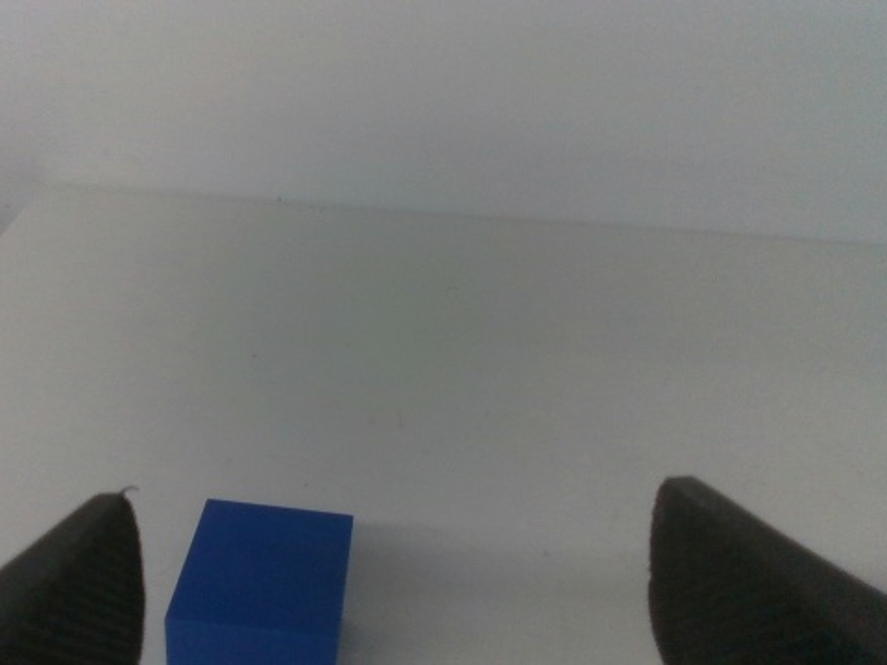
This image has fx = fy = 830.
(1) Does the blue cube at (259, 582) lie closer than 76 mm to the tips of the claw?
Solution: No
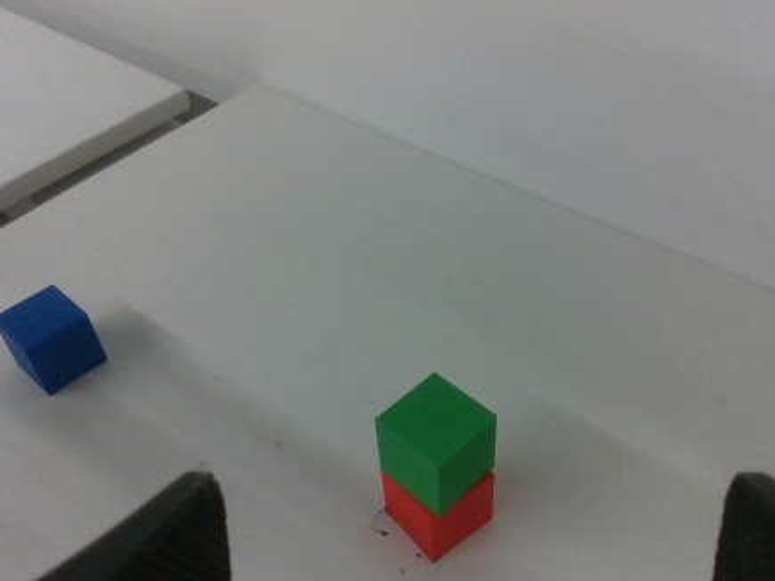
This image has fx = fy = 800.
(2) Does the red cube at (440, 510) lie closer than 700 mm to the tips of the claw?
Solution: Yes
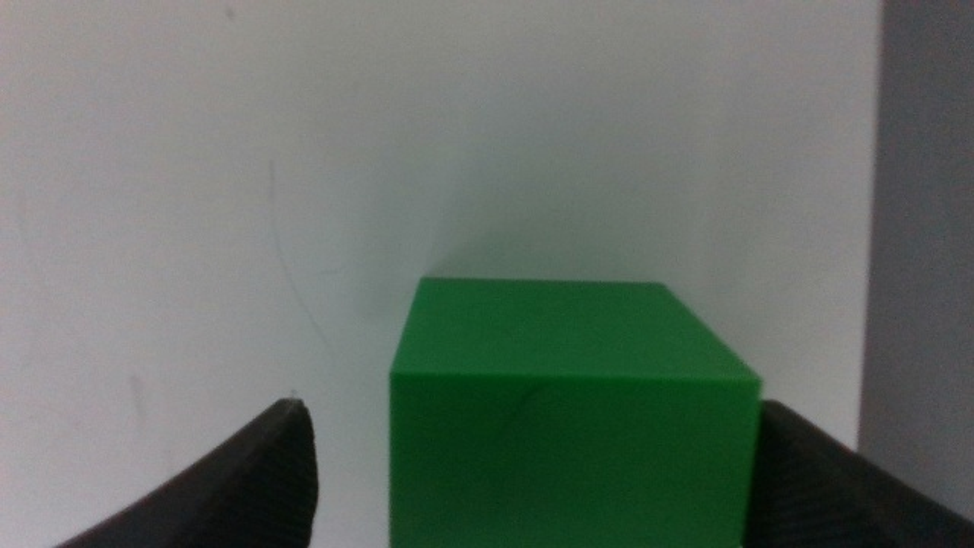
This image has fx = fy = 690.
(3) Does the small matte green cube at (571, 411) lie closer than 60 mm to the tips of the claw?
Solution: Yes
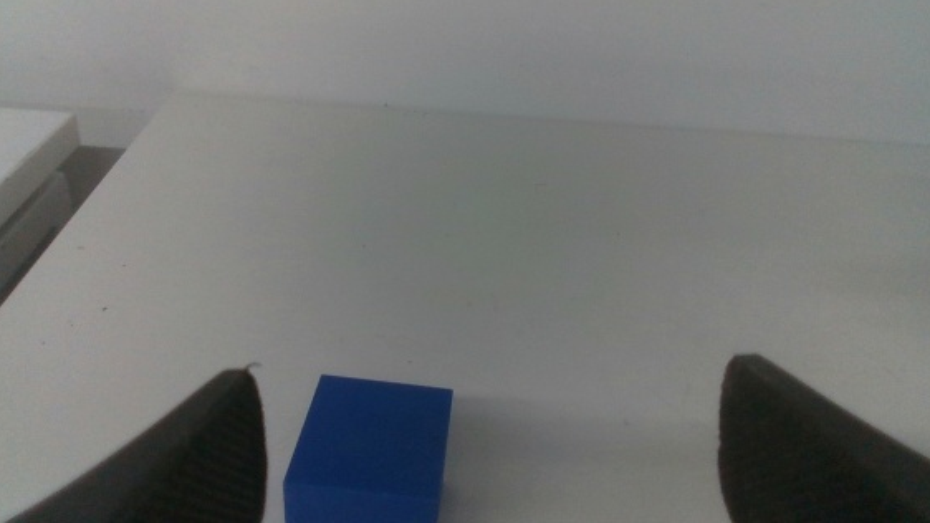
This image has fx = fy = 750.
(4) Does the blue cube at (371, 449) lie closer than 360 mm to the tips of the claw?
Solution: Yes
